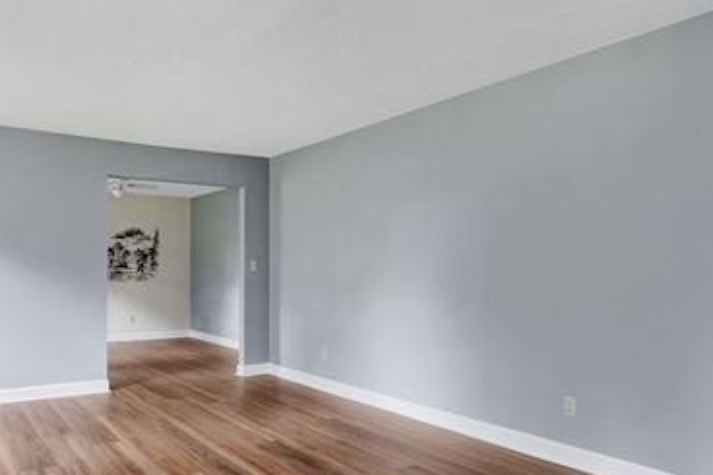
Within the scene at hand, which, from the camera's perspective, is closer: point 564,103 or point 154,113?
point 564,103

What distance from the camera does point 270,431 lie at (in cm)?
404

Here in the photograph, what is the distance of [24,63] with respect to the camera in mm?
3248

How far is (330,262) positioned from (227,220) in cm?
346

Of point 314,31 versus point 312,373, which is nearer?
point 314,31

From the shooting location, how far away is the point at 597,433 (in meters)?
3.48

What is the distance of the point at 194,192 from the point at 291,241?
341 cm

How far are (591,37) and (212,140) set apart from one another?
343 centimetres

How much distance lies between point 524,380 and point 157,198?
7182 millimetres

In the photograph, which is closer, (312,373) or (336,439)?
(336,439)

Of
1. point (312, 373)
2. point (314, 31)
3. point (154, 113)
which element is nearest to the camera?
point (314, 31)

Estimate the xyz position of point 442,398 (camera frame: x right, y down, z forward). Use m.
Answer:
(0.63, 1.23, 4.35)

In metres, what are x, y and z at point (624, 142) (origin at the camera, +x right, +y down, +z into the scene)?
(1.50, -0.53, 3.47)

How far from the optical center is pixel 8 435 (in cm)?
364

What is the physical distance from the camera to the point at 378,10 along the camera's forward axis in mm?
2855

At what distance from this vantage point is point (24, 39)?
9.58 ft

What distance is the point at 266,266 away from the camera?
6.26 meters

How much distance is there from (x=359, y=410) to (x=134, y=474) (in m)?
2.15

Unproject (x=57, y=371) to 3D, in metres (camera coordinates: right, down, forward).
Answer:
(-2.77, 1.24, 4.79)

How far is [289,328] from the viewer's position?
600 centimetres

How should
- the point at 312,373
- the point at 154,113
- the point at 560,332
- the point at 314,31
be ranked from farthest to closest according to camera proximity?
the point at 312,373 > the point at 154,113 > the point at 560,332 > the point at 314,31

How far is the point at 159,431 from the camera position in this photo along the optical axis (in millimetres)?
3905

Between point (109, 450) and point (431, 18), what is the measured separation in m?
3.24
